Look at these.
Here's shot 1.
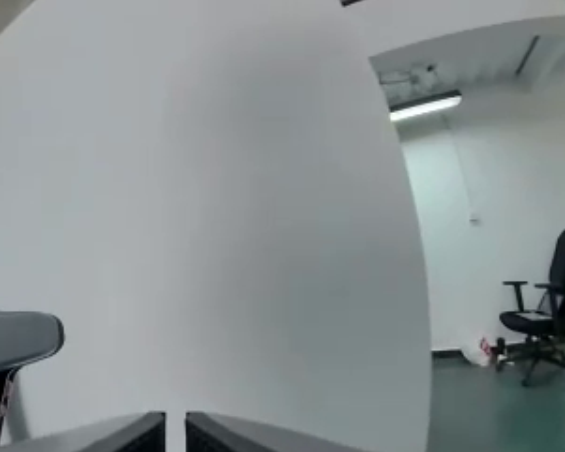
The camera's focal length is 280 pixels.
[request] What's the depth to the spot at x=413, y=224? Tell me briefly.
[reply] The spot at x=413, y=224 sits 35.3 centimetres from the camera.
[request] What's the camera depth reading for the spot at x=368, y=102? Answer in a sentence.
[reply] The distance between the lens and the spot at x=368, y=102 is 37.1 centimetres.
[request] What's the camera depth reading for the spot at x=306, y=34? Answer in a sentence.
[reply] Along the camera's viewing axis, the spot at x=306, y=34 is 40.6 centimetres out.
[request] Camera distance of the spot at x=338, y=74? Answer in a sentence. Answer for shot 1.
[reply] Seen from the camera, the spot at x=338, y=74 lies at a depth of 38.8 centimetres.
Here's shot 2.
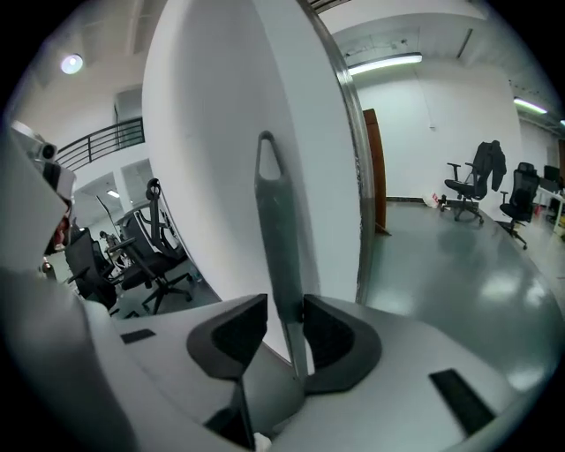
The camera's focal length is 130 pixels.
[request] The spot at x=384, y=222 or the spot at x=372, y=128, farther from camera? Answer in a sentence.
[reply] Of the spot at x=384, y=222 and the spot at x=372, y=128, the one with the larger depth is the spot at x=384, y=222.
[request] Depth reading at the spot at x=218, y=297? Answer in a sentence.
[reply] The spot at x=218, y=297 has a depth from the camera of 93.0 centimetres.
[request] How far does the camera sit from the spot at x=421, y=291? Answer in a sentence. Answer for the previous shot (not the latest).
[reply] Relative to the camera, the spot at x=421, y=291 sits at a depth of 34.6 centimetres.
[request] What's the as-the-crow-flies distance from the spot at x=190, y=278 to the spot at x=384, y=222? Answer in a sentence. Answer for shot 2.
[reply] The straight-line distance between the spot at x=190, y=278 and the spot at x=384, y=222 is 228.5 centimetres.
